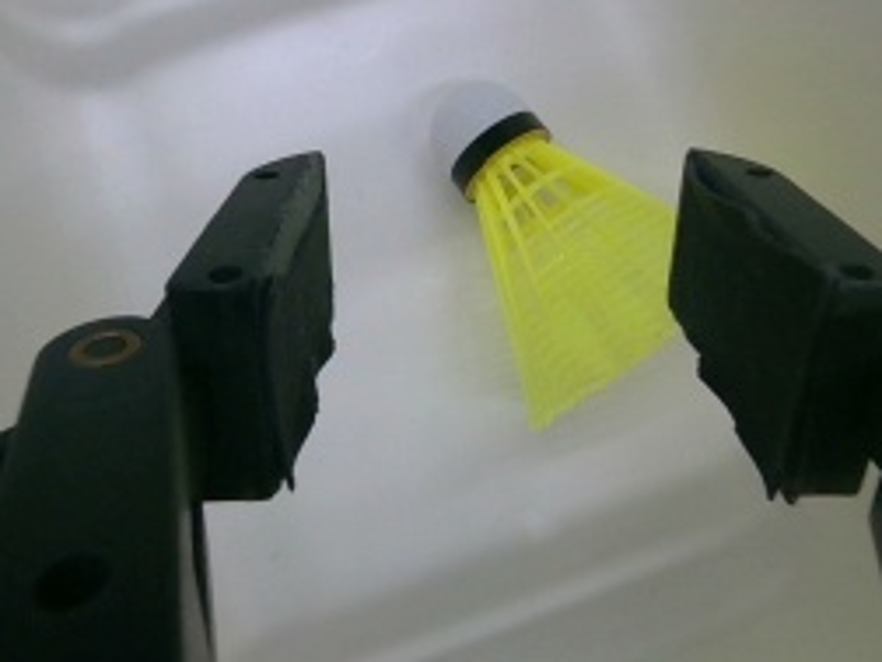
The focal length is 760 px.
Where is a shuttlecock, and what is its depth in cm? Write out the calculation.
Pixel: (579, 232)
Opposite edges: (493, 258), (658, 202)
Span in pixels = √((658 − 493)² + (258 − 202)²) = 174 px
Real span ≈ 4.1 cm
Depth = focal length × real span / span in pixels = 760 × 4.1 / 174 = 17.9 cm
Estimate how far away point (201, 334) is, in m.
0.077
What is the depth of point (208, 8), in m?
0.208
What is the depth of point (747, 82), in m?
0.216
